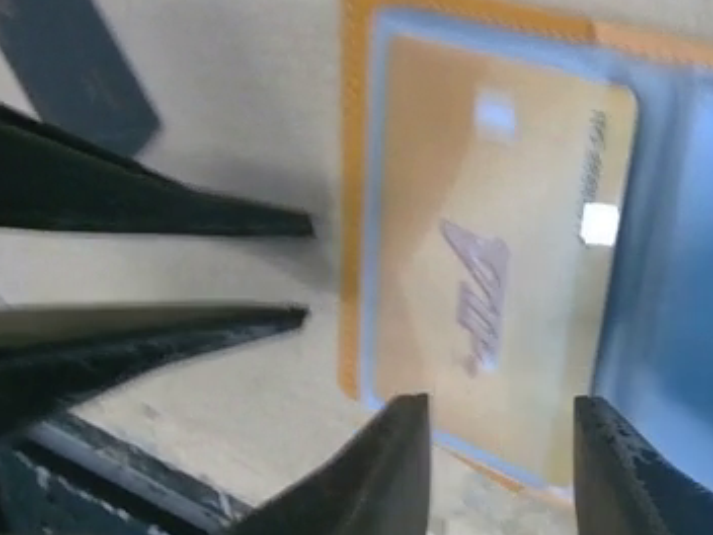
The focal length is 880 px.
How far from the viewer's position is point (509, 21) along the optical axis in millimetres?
163

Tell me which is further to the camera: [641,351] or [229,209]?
[229,209]

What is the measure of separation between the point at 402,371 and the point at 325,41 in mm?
76

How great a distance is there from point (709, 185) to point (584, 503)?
0.179 feet

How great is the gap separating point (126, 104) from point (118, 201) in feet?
0.303

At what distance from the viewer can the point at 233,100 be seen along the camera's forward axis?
227 mm

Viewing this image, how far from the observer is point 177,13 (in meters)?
0.231

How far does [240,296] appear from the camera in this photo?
0.251 meters

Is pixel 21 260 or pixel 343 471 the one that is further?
pixel 21 260

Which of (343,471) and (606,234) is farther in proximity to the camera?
(606,234)

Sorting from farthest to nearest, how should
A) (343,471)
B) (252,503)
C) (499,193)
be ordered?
(252,503) → (499,193) → (343,471)

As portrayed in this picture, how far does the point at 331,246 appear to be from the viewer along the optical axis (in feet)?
0.718

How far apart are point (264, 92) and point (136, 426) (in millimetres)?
148

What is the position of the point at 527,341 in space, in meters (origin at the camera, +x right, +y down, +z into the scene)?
(0.035, 0.015, 0.174)

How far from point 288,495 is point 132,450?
24.1 centimetres

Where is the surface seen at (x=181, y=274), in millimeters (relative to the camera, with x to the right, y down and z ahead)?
(-49, 2, 267)

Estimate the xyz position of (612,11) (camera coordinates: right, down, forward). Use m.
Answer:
(0.045, -0.045, 0.150)

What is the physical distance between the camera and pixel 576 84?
0.495 ft

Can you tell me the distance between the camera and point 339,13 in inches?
7.62

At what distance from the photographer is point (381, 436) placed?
118 millimetres

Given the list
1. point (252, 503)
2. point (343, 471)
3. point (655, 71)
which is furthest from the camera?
point (252, 503)

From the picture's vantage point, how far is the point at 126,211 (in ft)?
0.573

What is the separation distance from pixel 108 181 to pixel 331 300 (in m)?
0.071
